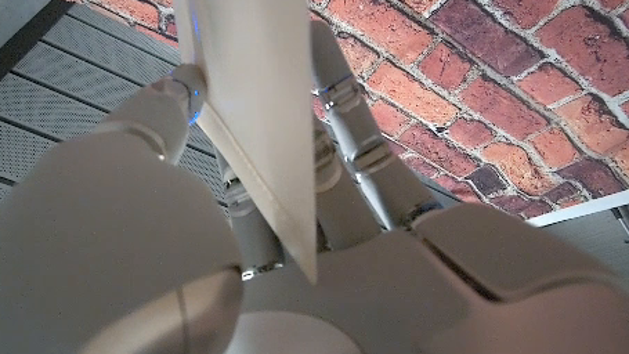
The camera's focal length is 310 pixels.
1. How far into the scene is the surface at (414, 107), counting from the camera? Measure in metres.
0.645
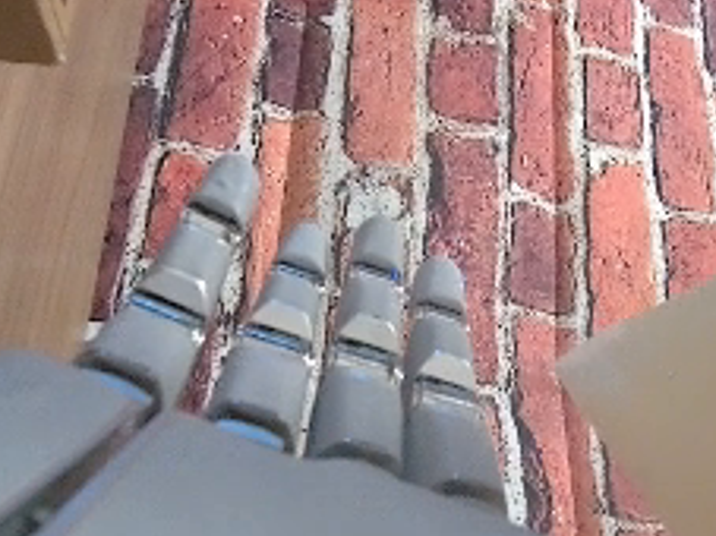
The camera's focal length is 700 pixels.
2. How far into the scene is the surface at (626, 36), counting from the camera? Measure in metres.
0.648
